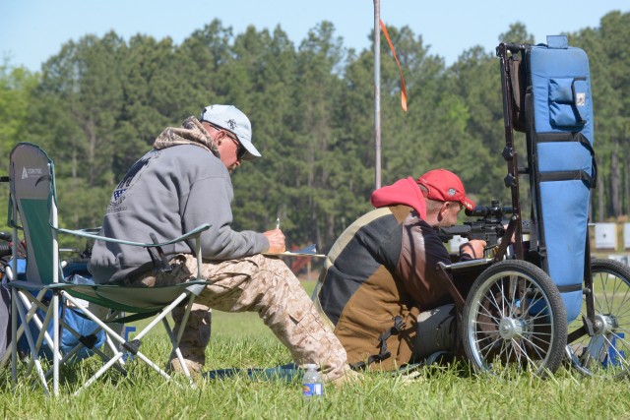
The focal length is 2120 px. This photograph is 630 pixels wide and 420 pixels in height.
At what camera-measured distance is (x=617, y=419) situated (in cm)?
751

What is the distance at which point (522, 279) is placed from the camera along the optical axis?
30.6 ft

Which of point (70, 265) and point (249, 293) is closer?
point (249, 293)

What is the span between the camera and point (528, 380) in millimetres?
8904

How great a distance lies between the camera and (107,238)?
854 centimetres

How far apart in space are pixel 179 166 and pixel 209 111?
31.2 inches

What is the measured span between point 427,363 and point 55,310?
2.09 m

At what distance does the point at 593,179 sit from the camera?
974 centimetres

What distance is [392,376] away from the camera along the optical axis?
970cm

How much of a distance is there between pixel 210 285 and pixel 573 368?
1919 millimetres

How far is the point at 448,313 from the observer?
10.2 meters

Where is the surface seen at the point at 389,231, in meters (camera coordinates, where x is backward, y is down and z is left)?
(-10.28, 0.11, -0.36)

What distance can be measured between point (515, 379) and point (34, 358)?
2.06m

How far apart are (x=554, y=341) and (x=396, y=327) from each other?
1.44 meters

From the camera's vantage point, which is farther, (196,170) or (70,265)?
(70,265)

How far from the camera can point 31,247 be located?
31.3 feet

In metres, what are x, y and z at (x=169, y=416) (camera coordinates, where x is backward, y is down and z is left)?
(-7.59, 0.74, 0.52)

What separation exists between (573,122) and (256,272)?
63.9 inches

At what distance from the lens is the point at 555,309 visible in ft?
29.2

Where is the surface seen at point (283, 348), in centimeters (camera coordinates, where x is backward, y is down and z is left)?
(-1273, 83, 19)
